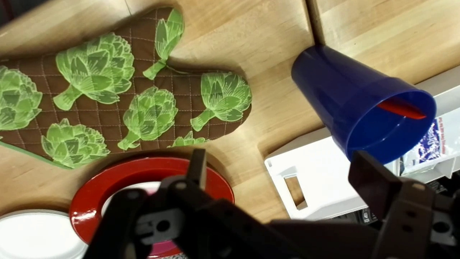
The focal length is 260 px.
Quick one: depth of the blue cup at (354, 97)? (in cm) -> 24.0
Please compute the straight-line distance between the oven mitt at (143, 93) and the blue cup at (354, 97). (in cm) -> 21.8
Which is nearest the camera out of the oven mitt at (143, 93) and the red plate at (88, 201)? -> oven mitt
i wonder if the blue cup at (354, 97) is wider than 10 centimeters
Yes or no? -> no
